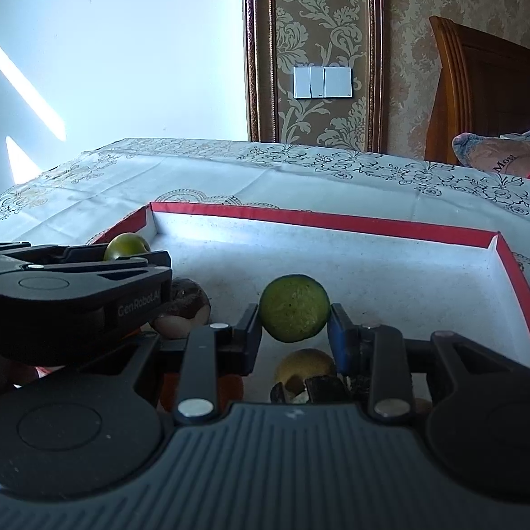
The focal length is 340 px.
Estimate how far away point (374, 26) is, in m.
0.842
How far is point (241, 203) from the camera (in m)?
0.382
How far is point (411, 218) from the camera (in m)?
0.339
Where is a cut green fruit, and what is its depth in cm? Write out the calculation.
Pixel: (295, 303)
Endpoints: (283, 276), (304, 339)
Size in the image = √((304 - 283)² + (339 - 276)²) = 66 px
Physical size ≈ 2.8 cm
Depth = focal length · physical size / size in the image = 340 · 2.8 / 66 = 14.4 cm
